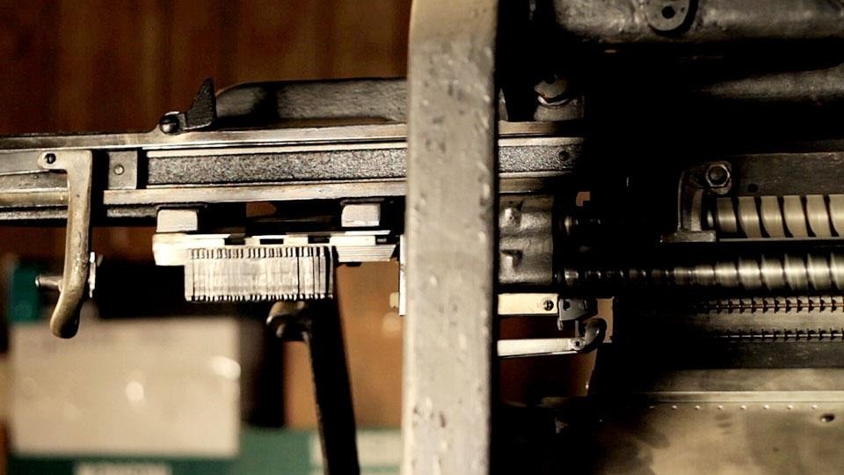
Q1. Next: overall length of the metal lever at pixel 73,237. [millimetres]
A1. 110

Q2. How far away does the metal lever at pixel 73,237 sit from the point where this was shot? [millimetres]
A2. 966

